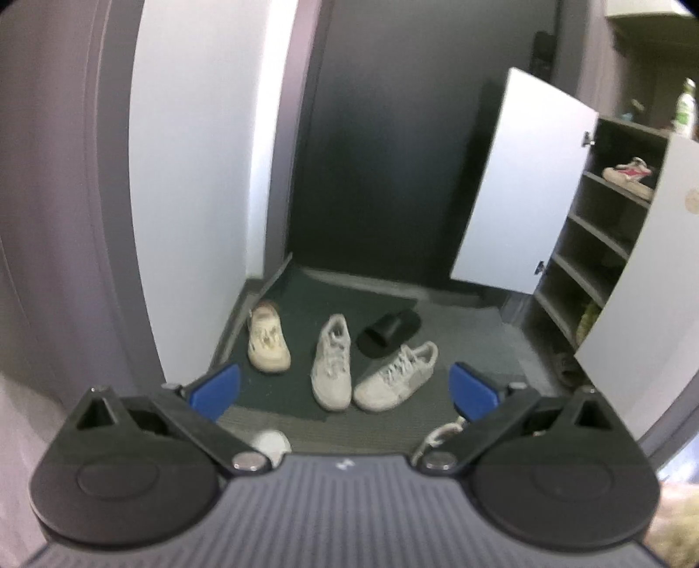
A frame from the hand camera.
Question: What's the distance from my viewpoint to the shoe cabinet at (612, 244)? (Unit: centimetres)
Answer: Close to 75.3cm.

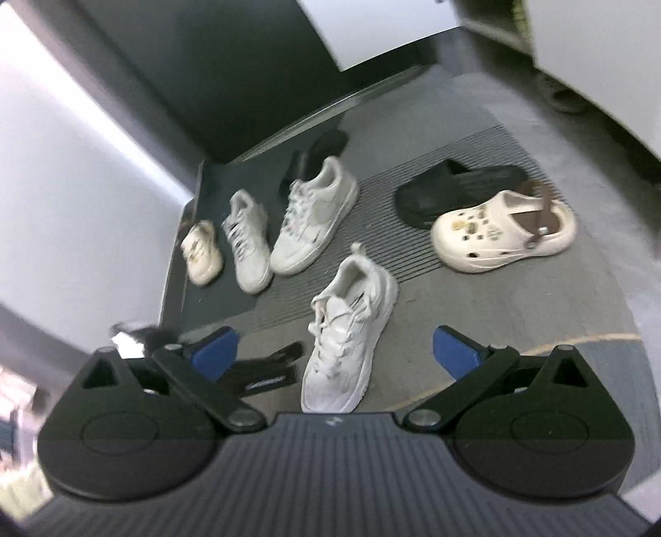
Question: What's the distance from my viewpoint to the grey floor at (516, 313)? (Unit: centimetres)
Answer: Close to 43.1cm.

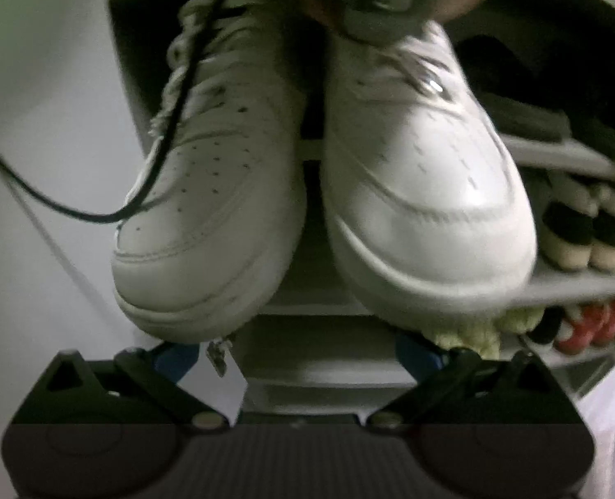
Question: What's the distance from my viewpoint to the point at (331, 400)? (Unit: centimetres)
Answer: Close to 58.7cm.

